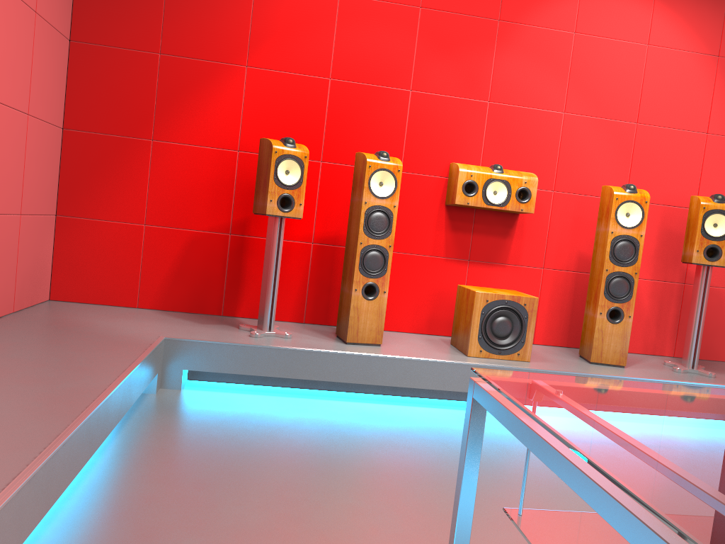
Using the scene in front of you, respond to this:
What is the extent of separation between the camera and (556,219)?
405 cm

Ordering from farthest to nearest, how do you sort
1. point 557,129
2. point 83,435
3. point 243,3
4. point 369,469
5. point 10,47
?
point 557,129 > point 243,3 > point 10,47 > point 369,469 > point 83,435

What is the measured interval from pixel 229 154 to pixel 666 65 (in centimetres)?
285

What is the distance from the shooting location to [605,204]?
144 inches

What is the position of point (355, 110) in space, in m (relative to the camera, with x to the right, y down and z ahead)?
(-0.04, -0.99, 3.83)

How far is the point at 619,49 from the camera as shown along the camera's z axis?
4.01 m

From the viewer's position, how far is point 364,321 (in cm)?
338

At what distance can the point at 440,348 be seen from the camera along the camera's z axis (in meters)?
3.58

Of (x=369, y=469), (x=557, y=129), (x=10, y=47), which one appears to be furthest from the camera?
(x=557, y=129)

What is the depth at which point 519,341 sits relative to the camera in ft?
11.2

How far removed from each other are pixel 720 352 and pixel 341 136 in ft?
9.67

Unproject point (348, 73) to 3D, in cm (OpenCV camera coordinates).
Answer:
(-8, -120, 380)

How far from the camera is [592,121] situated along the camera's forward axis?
13.2 ft

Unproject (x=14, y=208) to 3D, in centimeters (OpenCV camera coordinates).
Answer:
(-171, -31, 308)

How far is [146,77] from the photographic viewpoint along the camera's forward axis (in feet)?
12.0

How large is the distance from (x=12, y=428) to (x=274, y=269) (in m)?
1.78

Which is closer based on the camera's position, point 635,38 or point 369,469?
point 369,469

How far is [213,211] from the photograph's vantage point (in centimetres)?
377

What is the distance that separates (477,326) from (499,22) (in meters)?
1.92

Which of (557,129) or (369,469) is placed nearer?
(369,469)

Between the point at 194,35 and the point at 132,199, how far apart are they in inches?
40.3

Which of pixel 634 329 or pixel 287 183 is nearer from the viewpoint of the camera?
pixel 287 183

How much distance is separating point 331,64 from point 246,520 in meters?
2.79
